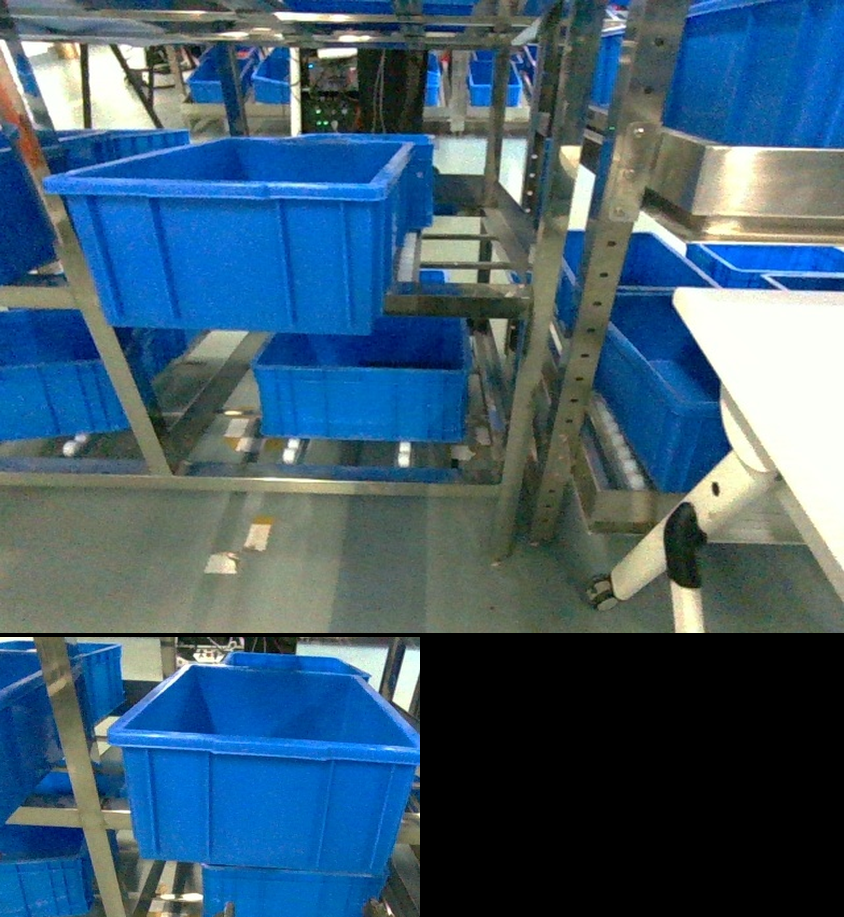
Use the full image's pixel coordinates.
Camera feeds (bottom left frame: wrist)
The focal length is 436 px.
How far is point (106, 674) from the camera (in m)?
1.118
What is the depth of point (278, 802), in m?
0.495
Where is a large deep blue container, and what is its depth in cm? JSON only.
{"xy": [272, 769], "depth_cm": 47.2}
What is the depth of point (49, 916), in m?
1.003
